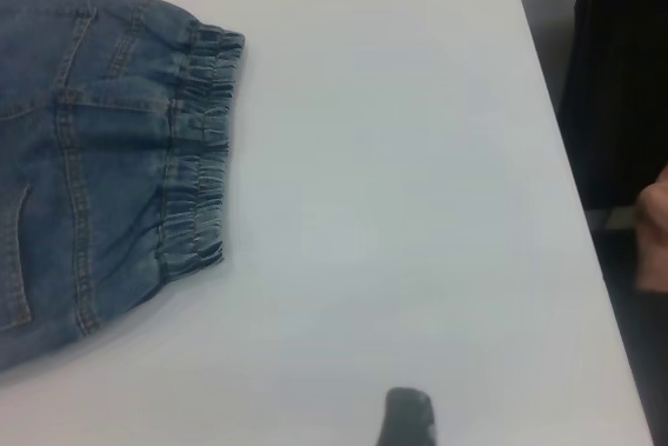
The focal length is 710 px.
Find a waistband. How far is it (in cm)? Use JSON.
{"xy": [191, 247], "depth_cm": 45.0}
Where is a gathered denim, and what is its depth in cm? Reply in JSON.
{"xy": [107, 86], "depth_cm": 51.6}
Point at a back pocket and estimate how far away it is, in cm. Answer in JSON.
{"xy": [2, 303], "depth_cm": 44.4}
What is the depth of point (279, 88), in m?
0.542
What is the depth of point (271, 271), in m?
0.458
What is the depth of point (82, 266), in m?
0.457
